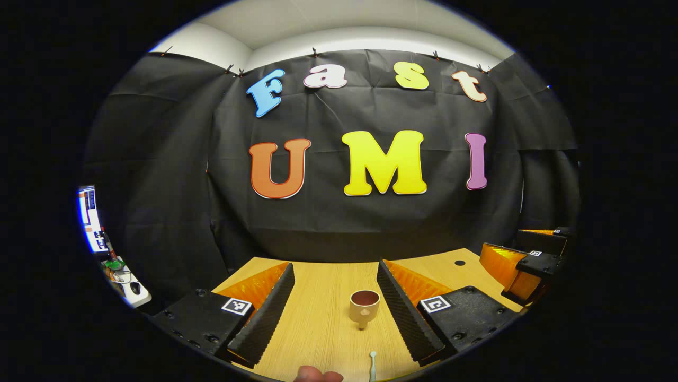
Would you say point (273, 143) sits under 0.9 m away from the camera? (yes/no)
yes
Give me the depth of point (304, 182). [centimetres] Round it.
Maybe 66 cm.
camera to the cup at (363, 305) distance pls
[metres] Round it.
Depth: 0.28 m.
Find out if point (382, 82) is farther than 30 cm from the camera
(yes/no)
yes
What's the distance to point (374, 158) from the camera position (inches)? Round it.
Its depth is about 26 in.
